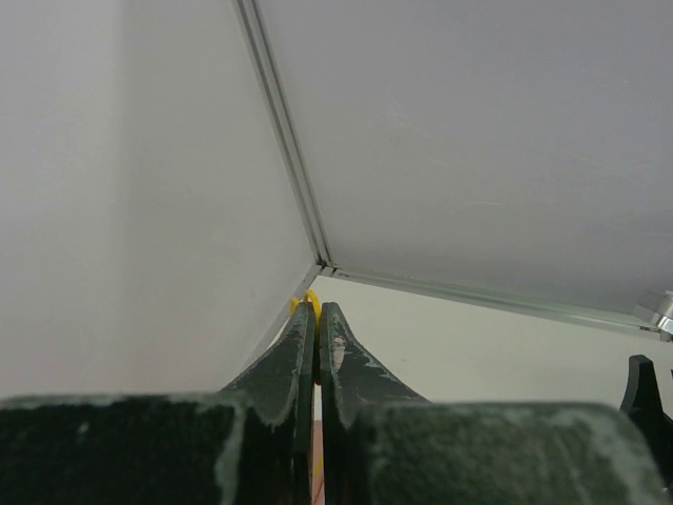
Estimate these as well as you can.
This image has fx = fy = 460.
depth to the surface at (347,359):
95 mm
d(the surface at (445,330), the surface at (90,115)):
624 mm
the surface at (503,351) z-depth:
739 mm
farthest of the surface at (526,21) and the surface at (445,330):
the surface at (445,330)
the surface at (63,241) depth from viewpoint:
517 mm
